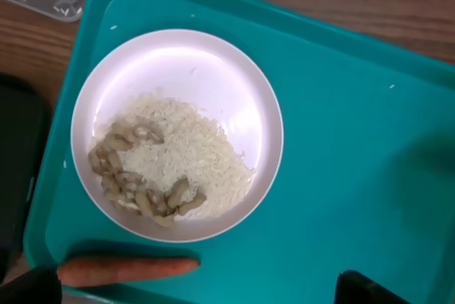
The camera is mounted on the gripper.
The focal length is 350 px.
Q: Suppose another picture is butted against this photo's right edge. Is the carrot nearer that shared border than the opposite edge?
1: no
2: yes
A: 1
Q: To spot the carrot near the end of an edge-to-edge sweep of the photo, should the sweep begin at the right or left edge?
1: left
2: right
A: 2
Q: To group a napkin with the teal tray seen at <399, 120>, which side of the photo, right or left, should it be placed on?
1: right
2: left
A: 1
